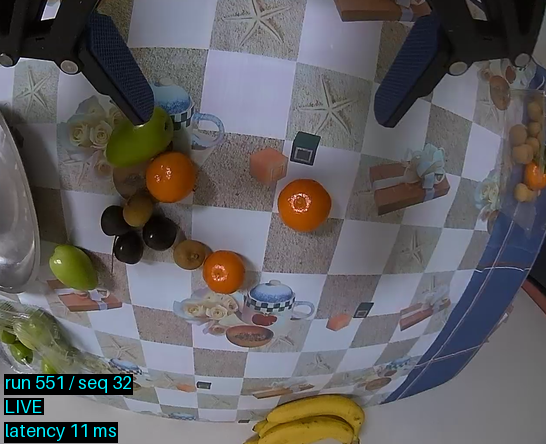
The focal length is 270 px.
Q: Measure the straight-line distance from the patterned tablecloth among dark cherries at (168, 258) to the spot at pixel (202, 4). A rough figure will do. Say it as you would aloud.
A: nine inches
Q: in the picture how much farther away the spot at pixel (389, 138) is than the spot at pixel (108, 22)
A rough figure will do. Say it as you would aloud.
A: six inches
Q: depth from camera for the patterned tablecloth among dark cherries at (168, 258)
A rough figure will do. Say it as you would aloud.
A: nine inches
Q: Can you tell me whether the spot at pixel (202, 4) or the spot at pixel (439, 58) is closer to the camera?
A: the spot at pixel (439, 58)
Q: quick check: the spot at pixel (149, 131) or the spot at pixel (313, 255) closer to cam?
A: the spot at pixel (149, 131)
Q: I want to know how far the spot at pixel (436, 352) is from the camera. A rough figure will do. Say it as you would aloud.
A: sixteen inches
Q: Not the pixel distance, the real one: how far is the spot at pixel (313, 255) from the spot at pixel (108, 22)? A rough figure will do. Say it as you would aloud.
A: nine inches
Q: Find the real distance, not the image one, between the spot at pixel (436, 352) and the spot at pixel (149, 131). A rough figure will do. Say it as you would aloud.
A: twenty-two inches
